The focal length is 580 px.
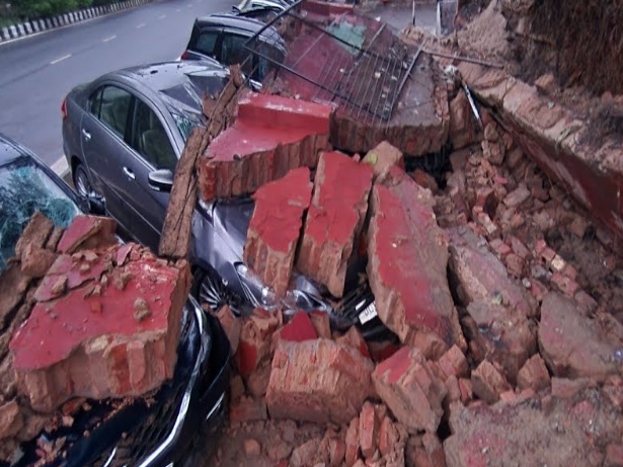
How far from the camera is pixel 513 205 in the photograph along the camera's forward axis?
14.9 ft

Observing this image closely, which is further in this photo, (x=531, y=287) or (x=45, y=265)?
(x=531, y=287)

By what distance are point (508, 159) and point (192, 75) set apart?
2.86 metres

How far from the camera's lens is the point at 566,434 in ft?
9.03

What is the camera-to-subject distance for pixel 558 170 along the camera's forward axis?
420 centimetres

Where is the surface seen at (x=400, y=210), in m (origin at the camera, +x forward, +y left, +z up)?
(3.90, -0.57, 0.15)

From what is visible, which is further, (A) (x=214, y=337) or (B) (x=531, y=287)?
(B) (x=531, y=287)

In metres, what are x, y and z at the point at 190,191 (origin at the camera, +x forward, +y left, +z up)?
(4.02, 0.85, 0.29)

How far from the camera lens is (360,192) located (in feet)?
12.8

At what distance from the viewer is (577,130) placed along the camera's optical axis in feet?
12.8

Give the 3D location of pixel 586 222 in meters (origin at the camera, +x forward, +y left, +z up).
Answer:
(4.23, -1.85, 0.08)

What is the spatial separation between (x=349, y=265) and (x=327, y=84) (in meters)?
2.13

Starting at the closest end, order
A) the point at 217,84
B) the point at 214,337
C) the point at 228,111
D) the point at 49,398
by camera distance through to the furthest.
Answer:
the point at 49,398
the point at 214,337
the point at 228,111
the point at 217,84

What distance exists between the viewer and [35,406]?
2.43m

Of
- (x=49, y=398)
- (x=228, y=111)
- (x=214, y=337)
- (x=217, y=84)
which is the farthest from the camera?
(x=217, y=84)

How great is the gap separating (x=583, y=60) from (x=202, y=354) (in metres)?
3.48

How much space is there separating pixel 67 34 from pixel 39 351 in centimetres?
2082

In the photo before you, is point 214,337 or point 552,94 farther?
point 552,94

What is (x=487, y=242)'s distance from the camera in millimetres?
4127

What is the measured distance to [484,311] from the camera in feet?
11.5

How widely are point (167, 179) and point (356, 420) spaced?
2057 millimetres

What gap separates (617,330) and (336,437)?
165 centimetres

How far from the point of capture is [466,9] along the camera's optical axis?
9064mm
